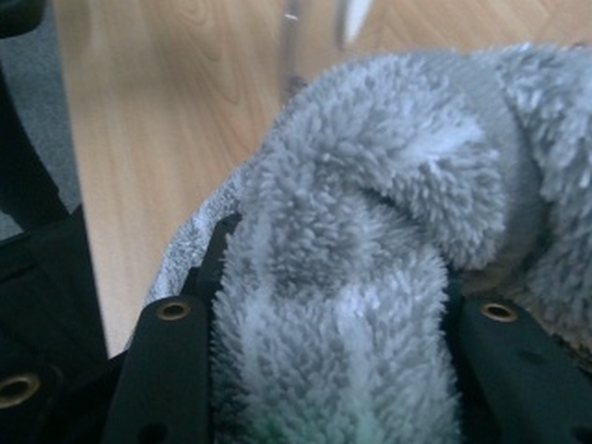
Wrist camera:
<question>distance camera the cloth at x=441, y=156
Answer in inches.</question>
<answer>2.7</answer>
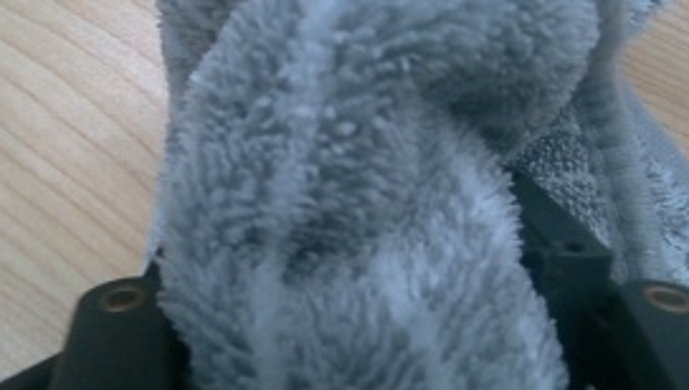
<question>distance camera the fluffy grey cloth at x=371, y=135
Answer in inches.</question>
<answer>2.4</answer>
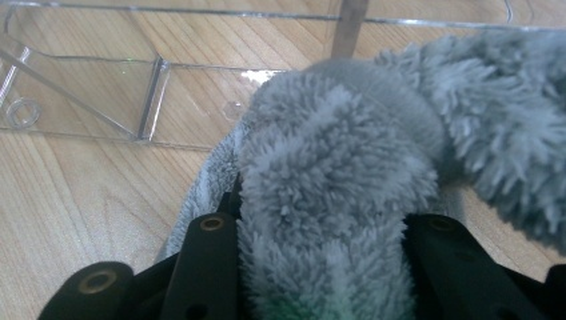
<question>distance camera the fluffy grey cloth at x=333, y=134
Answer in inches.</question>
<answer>2.8</answer>
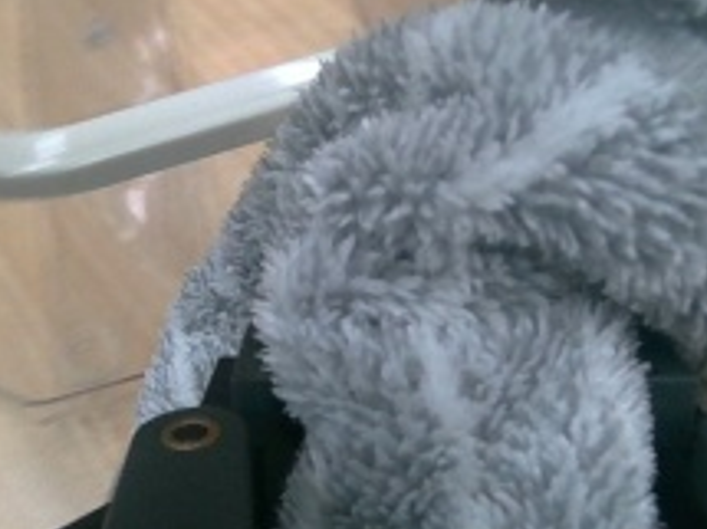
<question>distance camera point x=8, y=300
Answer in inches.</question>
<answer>7.4</answer>
